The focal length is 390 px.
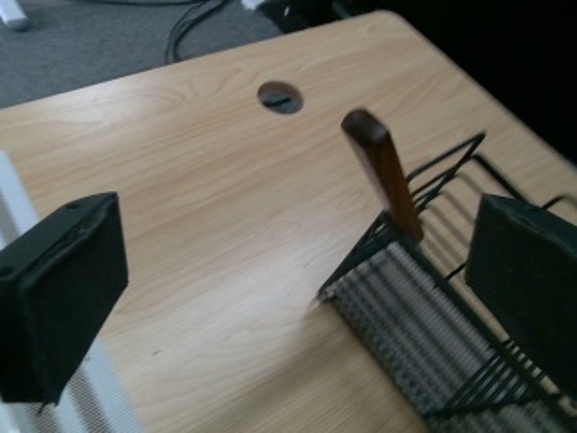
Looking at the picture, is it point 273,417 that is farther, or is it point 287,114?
point 287,114

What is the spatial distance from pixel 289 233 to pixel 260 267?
4.0 centimetres

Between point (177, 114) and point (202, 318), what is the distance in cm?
19.7

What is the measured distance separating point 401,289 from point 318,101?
0.216 meters

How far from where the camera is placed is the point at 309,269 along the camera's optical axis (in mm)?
310

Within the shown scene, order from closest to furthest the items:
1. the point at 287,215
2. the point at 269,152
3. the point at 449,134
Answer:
the point at 287,215 < the point at 269,152 < the point at 449,134

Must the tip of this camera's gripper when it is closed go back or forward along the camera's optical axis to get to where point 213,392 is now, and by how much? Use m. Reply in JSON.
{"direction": "forward", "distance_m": 0.135}

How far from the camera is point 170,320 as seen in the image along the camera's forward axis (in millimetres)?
266

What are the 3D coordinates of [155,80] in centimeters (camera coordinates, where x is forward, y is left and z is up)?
(38.2, 13.2, 13.5)

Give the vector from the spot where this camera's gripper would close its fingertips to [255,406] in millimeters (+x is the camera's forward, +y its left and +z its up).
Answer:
(136, 26, -115)

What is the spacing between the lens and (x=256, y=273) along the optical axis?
0.978 ft

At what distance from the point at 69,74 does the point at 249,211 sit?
118.7cm

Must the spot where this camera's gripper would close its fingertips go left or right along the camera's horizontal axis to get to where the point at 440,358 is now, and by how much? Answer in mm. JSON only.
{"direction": "right", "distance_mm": 105}

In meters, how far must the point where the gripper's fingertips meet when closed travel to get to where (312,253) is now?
0.206

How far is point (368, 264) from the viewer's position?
1.023ft

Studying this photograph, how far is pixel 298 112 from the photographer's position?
400mm

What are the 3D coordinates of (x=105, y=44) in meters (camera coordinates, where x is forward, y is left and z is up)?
(1.308, 0.627, 0.590)

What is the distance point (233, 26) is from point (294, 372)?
1.525m

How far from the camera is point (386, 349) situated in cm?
28.4

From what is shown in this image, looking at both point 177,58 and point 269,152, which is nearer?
point 269,152

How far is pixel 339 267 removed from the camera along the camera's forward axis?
0.861 ft

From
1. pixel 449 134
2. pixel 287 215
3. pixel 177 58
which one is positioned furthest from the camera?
pixel 177 58

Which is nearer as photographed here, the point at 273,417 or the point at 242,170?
the point at 273,417

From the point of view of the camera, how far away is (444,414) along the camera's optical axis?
0.819 ft

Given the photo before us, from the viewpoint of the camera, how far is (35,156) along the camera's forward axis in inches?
12.13

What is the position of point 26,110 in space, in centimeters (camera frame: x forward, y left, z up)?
(32.9, 22.9, 9.2)

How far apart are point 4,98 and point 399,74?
3.842ft
